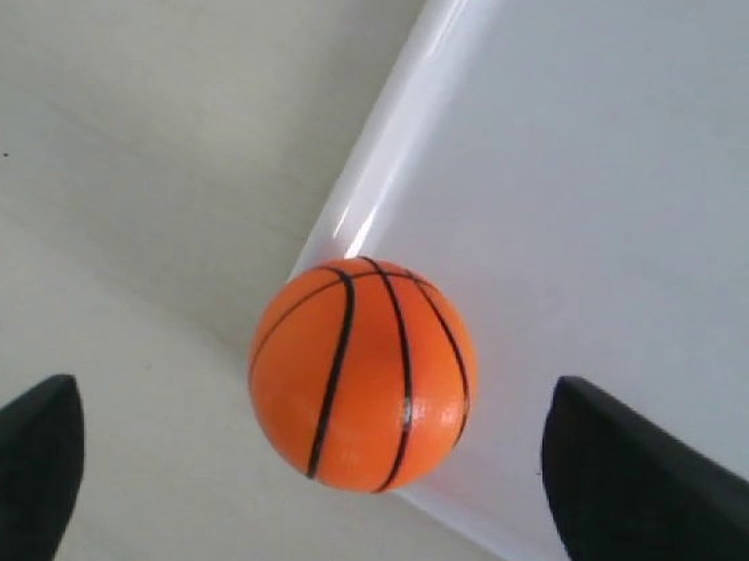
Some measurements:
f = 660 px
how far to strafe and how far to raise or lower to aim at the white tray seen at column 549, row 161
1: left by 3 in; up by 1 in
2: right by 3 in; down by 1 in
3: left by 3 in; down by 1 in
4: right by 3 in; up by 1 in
4
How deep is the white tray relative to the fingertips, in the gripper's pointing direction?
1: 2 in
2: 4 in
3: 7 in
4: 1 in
2
